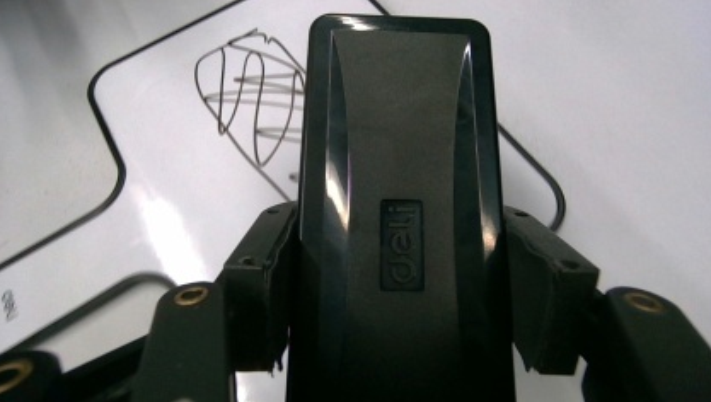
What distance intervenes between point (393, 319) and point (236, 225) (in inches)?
4.35

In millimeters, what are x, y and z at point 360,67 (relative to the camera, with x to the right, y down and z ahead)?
(1, -30, 83)

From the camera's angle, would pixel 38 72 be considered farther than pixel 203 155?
Yes

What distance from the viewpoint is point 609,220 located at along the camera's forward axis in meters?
0.157

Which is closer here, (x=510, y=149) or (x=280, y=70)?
(x=510, y=149)

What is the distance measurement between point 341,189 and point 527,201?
112 millimetres

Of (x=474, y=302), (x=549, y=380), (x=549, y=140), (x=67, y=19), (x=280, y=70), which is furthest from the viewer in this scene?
(x=67, y=19)

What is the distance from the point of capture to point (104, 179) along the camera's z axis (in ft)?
0.589

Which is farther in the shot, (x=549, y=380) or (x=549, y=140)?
(x=549, y=140)

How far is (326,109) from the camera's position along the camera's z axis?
0.081m

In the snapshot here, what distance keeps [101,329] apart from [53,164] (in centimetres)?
9.3

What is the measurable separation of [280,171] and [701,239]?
0.181 meters

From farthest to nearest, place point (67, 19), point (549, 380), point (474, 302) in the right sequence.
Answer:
point (67, 19) → point (549, 380) → point (474, 302)

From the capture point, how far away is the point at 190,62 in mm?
201

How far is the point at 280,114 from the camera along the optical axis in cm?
18.4

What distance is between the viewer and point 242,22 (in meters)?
0.210

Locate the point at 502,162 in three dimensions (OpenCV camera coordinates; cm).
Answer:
(6.6, -1.7, 16.7)

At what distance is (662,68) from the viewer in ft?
0.606

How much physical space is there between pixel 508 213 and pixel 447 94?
0.030 m

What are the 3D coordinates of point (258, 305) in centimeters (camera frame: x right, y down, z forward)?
(-1.6, 1.7, 6.1)

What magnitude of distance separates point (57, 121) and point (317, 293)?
0.205 meters

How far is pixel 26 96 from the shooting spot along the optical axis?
20.4 centimetres

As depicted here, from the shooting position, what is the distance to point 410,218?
0.075 metres
